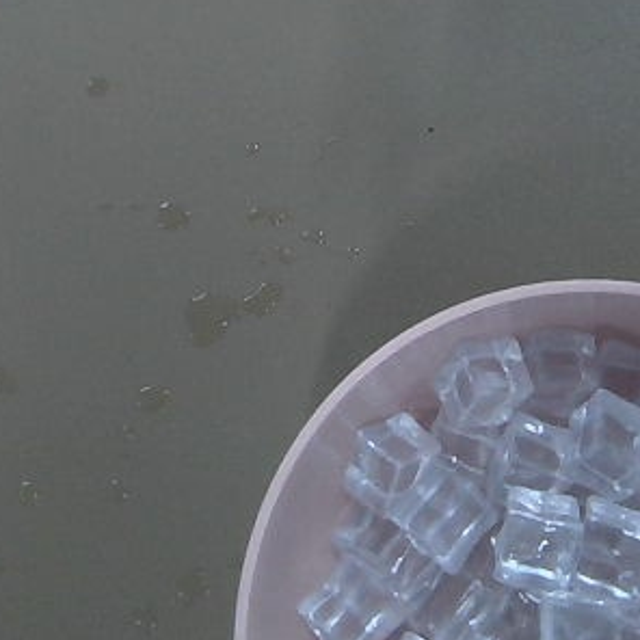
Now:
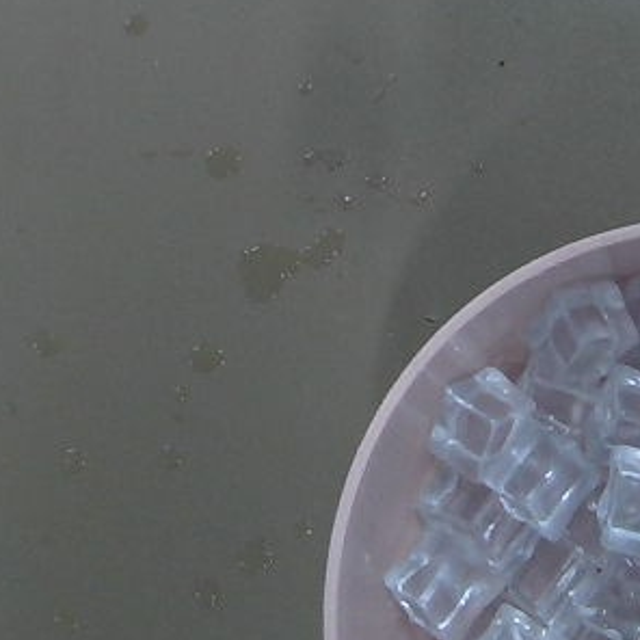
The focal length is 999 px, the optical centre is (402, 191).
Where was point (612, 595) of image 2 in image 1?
[506, 625]
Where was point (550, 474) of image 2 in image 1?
[452, 512]
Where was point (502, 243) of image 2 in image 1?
[428, 296]
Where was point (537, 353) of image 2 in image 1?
[444, 400]
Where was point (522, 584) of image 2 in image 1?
[425, 614]
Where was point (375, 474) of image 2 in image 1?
[287, 509]
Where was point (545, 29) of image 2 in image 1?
[472, 99]
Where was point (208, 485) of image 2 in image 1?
[151, 519]
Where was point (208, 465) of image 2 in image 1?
[152, 500]
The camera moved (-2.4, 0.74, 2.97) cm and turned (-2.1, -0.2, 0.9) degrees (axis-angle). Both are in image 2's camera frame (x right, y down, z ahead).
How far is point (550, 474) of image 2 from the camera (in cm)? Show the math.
In image 1: (452, 512)
Lens distortion: small
Without the rotation = (452, 512) rotated by (2.1, 0.2, -0.9) degrees = (460, 471)
Parallax in x = 460 − 550 = -90 px
Pixels from centre = 460 − 402 = 58 px
Depth = (focal length × move right − pixels from centre × move ahead) / parallax = (999 × (-2.4) − 58 × 2.97) / (-90) = (-2397.6 − 172.26) / (-90) = -2569.86 / (-90) = 28.6 cm
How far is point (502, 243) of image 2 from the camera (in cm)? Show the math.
In image 1: (428, 296)
Lens distortion: small
Without the rotation = (428, 296) rotated by (2.1, 0.2, -0.9) degrees = (433, 259)
Parallax in x = 433 − 502 = -69 px
Pixels from centre = 433 − 402 = 31 px
Depth = (focal length × move right − pixels from centre × move ahead) / parallax = (999 × (-2.4) − 31 × 2.97) / (-69) = (-2397.6 − 92.07) / (-69) = -2489.67 / (-69) = 36.1 cm
